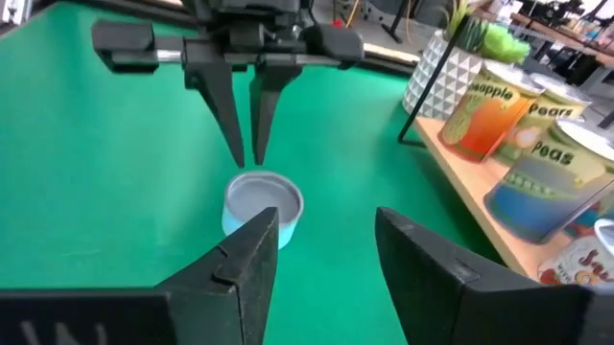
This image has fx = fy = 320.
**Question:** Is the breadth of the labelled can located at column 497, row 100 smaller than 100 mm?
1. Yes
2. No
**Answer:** 1. Yes

